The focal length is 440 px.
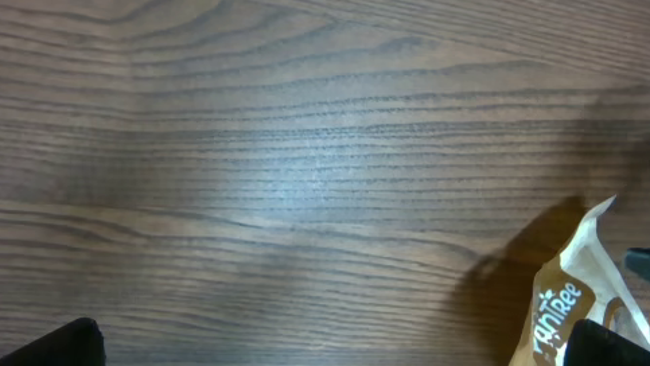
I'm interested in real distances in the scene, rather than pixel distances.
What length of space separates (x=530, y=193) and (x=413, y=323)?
0.115m

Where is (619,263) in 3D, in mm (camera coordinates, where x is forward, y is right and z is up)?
(299, 205, -56)

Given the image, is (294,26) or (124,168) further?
(294,26)

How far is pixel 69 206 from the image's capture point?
0.733 feet

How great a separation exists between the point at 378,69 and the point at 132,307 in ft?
0.630

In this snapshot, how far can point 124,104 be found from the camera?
231mm

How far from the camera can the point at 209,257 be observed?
23.8cm

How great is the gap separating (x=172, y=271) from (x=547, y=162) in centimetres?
24.3

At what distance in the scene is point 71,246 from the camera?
22.3cm

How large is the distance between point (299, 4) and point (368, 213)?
0.127 metres

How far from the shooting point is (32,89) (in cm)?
22.1

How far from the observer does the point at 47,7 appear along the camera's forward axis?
0.224 metres

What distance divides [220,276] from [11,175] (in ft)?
0.378

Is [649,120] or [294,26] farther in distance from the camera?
[649,120]

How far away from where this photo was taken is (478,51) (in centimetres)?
27.9

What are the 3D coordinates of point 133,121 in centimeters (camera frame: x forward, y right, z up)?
(23.2, -10.1, 3.2)

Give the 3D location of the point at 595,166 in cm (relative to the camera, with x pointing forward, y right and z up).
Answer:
(29.7, 18.6, 1.2)

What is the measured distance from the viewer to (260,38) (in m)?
0.248

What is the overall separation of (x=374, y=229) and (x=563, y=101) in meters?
0.158

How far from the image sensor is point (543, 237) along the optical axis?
286 millimetres
